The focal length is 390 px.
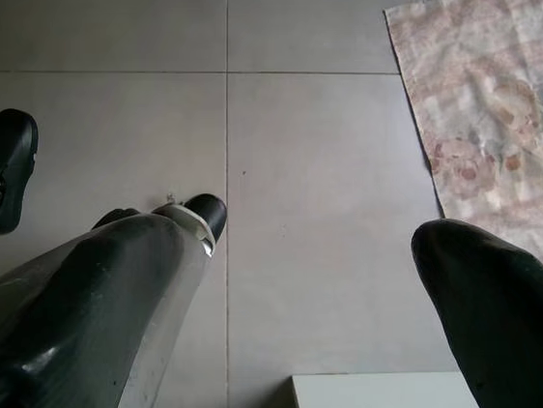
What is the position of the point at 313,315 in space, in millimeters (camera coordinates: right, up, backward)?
(70, -187, -662)

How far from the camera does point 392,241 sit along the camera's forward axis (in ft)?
2.19

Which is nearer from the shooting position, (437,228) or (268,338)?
(437,228)

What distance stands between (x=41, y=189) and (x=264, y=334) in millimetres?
441

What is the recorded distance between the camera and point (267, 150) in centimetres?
65.0

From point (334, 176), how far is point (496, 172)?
279 mm

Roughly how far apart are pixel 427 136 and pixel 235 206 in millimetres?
348

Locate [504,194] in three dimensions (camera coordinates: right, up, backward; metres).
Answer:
(0.399, 0.016, -0.675)

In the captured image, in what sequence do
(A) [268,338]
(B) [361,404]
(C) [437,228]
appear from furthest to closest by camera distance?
(A) [268,338]
(B) [361,404]
(C) [437,228]

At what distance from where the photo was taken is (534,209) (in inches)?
26.71

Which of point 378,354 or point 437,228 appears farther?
point 378,354

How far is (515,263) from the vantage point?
0.231 ft

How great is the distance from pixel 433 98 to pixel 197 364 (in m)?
0.60

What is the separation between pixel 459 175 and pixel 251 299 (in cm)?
41.0

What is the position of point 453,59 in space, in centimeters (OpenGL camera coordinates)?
(31.3, 24.8, -66.8)

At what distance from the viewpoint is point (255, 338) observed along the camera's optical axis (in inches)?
25.92

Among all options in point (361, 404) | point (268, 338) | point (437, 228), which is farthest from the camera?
point (268, 338)

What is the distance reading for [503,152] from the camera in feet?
2.21

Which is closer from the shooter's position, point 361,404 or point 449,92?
point 361,404

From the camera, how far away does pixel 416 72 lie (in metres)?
0.67

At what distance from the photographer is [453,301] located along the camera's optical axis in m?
0.09

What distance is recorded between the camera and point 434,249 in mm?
94

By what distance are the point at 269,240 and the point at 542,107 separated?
0.52 metres
